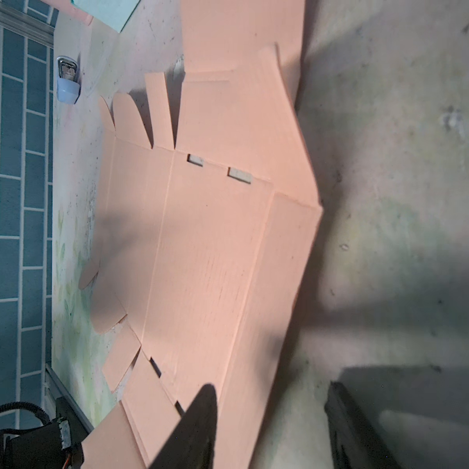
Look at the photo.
Given the gripper's current pointing direction, how far ahead of the fingertips is the blank seen at [211, 243]? I need it in centimeters. Roughly is fine. Answer in a sentence.

The forward offset of the blank seen at [211, 243] from the gripper's fingertips along the gripper's pointing direction is 7 centimeters.

On the wrist camera, does the arm need to shift up or down to be pointed dead at the blank seen at [211, 243]? Answer in a sentence.

For the jaws to point directly at the blank seen at [211, 243], the camera frame direction is up.

Sideways move to line up with the blank seen at [211, 243], please. I need it in centimeters. Roughly is fine. Answer in a sentence.

The left/right gap between the gripper fingers and the blank seen at [211, 243] measures 3 centimeters left.

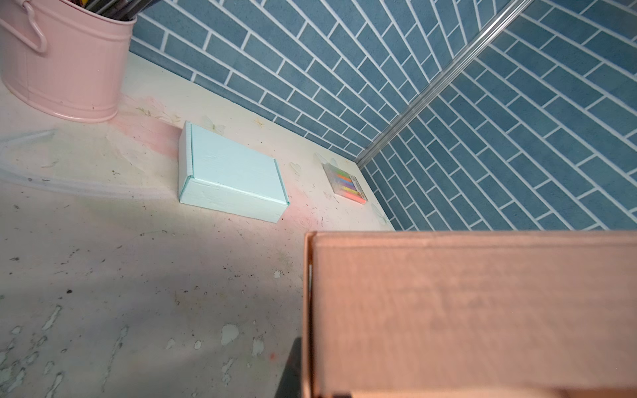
On the wrist camera, does the arm need to shift up or down to be pointed dead at the box seen at [465, 309]? Answer in a sentence.

For the jaws to point directly at the box seen at [465, 309], the camera frame direction is up.

Sideways move to line up with the box seen at [465, 309], please. I need it in centimeters. Roughly is fine. Answer in a sentence.

The left/right gap between the gripper fingers and the box seen at [465, 309] measures 4 centimeters right.

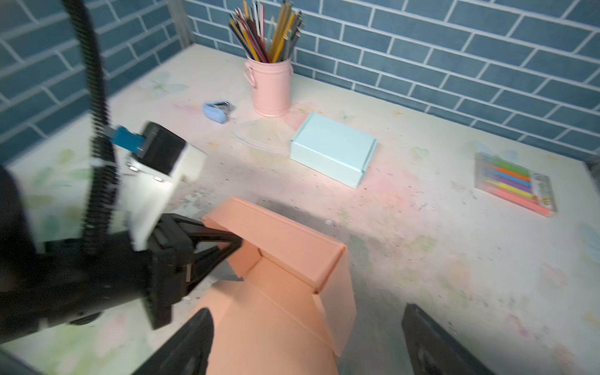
Sideways move to line up with the pale blue box seen at [334, 146], please. I need it in centimeters. Roughly is fine. Answer in a sentence.

The left/right gap between the gripper fingers and the pale blue box seen at [334, 146] measures 6 centimeters right.

